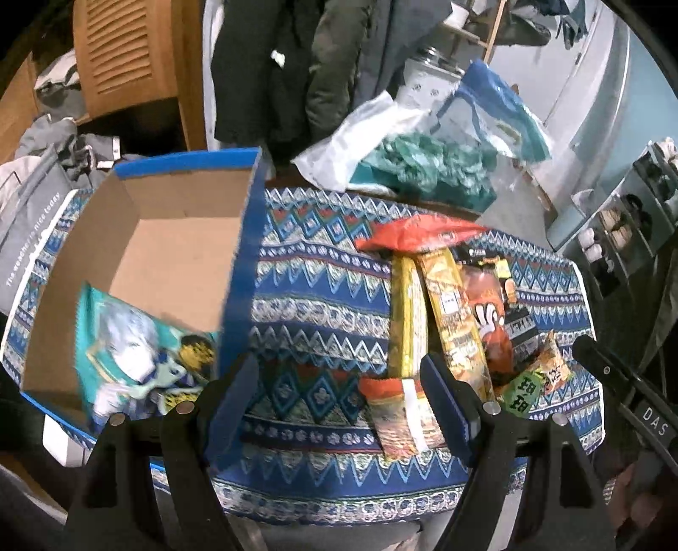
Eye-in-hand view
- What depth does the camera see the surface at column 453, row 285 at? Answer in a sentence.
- Measured from the camera, the surface at column 453, row 285 is 26.1 cm away.
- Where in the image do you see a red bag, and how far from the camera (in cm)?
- column 420, row 235, 27.7 cm
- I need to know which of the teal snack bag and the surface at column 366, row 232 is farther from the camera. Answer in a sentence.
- When the teal snack bag and the surface at column 366, row 232 are compared by camera distance, the farther is the surface at column 366, row 232.
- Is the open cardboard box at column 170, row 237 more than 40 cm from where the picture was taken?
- no
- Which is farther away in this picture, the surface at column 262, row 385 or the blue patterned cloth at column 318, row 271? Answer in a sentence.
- Comparing how far the surface at column 262, row 385 and the blue patterned cloth at column 318, row 271 are from the camera, the farther is the blue patterned cloth at column 318, row 271.
